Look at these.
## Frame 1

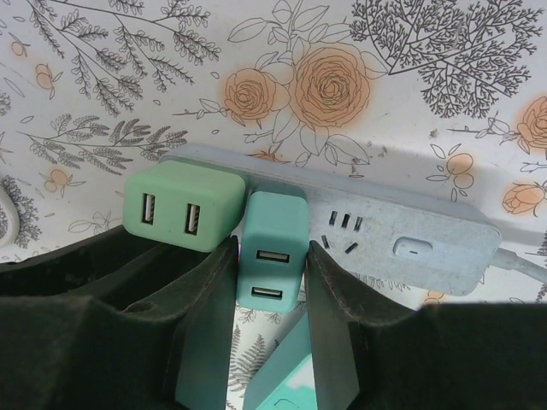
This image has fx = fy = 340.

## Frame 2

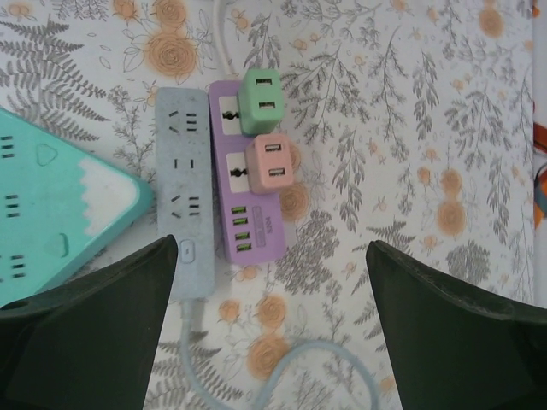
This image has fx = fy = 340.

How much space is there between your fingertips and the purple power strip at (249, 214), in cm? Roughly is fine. Close to 14 centimeters.
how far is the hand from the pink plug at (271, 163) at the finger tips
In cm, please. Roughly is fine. Close to 11 centimeters.
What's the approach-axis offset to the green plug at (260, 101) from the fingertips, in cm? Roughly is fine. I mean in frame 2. The green plug at (260, 101): 14 centimeters.
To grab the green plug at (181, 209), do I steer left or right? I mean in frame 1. Left for the green plug at (181, 209).
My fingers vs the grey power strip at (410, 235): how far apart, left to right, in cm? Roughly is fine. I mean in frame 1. Around 7 centimeters to the right.
